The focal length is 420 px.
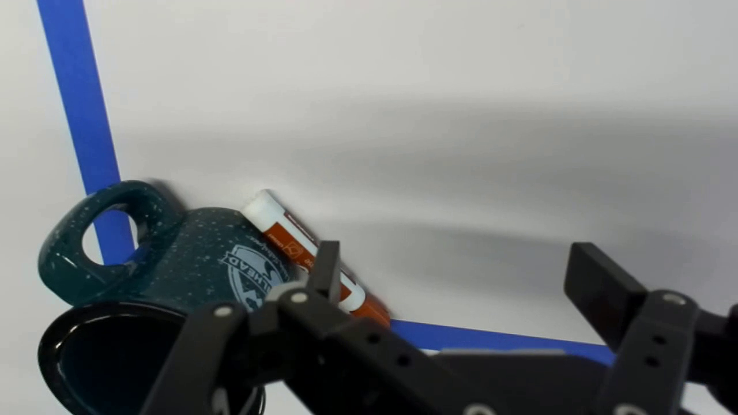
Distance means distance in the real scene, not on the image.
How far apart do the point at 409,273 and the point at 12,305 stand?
0.29 metres

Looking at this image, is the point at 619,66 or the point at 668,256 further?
the point at 668,256

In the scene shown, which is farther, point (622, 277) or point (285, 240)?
point (285, 240)

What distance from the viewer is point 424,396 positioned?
2.85 inches

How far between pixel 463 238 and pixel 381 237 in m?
0.05

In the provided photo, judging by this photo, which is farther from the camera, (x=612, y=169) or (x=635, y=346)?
(x=612, y=169)

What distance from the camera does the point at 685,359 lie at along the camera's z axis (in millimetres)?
86

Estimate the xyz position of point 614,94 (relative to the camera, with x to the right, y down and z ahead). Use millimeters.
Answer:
(118, -56, 205)

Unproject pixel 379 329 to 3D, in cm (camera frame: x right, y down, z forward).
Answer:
(0.2, 2.7, 9.5)

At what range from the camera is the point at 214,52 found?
0.21 metres

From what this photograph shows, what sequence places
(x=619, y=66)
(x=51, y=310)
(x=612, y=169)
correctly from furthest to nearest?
(x=51, y=310), (x=612, y=169), (x=619, y=66)

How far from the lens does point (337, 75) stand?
212 millimetres

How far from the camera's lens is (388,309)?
0.911 ft

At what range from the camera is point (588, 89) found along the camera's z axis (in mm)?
205

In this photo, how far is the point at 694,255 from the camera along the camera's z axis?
242mm

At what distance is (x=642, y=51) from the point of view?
19.5cm

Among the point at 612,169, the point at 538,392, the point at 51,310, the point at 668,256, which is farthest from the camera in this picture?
the point at 51,310

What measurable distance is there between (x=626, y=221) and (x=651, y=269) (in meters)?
0.04

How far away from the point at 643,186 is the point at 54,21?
31.4 centimetres

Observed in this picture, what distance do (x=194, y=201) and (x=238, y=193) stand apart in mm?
29

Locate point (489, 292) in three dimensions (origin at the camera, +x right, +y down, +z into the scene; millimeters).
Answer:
(73, 52, 265)

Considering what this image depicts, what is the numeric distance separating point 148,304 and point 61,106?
0.444 ft

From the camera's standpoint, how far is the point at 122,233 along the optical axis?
0.893 ft
